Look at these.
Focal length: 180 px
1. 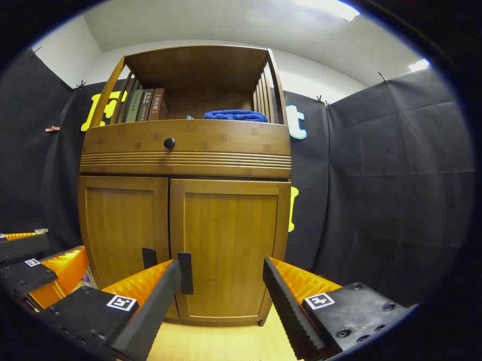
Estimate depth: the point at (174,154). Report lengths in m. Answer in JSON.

{"estimate_m": 0.349}

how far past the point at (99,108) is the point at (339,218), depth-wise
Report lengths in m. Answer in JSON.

{"estimate_m": 0.680}

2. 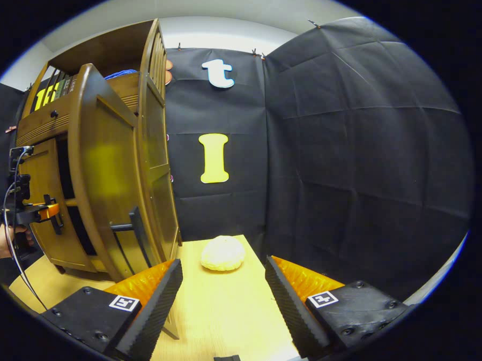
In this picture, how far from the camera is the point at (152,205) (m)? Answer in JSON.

{"estimate_m": 0.157}

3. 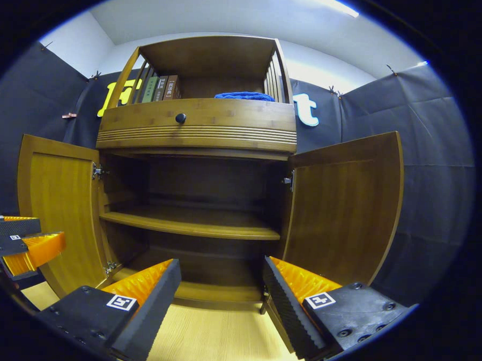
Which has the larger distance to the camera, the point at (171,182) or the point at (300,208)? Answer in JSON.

{"estimate": "point at (171,182)"}

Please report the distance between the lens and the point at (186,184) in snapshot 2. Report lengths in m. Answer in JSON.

{"estimate_m": 0.395}

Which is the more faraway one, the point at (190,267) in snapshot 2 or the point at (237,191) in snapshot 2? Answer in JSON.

{"estimate": "point at (237,191) in snapshot 2"}

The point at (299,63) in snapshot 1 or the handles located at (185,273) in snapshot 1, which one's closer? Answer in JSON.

{"estimate": "handles located at (185,273) in snapshot 1"}

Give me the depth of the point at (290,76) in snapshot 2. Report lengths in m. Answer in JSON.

{"estimate_m": 0.350}

